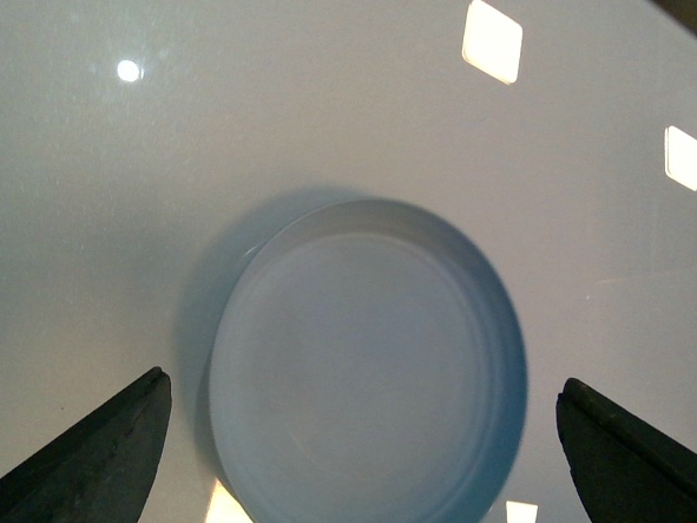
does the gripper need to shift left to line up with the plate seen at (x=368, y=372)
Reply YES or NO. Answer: NO.
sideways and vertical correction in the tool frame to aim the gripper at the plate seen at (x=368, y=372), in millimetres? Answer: 21 mm to the right and 112 mm down.
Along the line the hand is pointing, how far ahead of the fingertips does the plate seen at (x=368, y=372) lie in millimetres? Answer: 139 mm.
